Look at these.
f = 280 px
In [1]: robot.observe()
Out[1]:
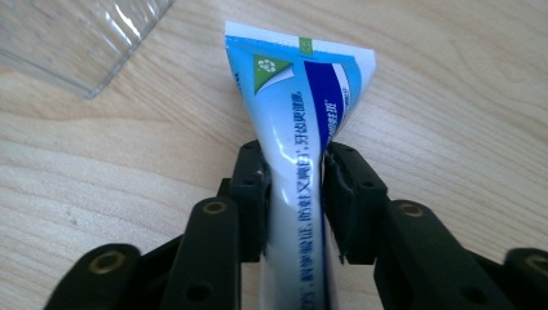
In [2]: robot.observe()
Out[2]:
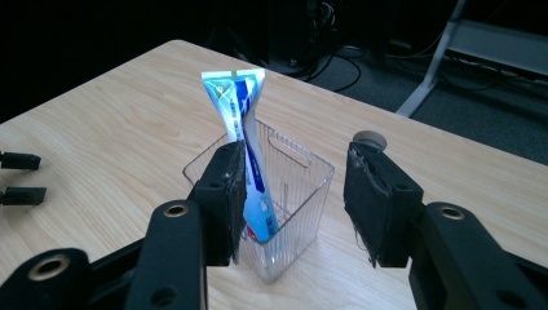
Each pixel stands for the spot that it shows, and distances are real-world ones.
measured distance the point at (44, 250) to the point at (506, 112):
184.0 cm.
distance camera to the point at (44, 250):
32.5 cm.
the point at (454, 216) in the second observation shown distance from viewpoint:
6.8 cm.
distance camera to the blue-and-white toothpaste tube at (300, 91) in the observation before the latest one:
8.5 cm.
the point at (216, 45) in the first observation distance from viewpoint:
12.4 cm.
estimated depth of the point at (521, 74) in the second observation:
157.6 cm.
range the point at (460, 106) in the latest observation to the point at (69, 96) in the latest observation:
166.8 cm.
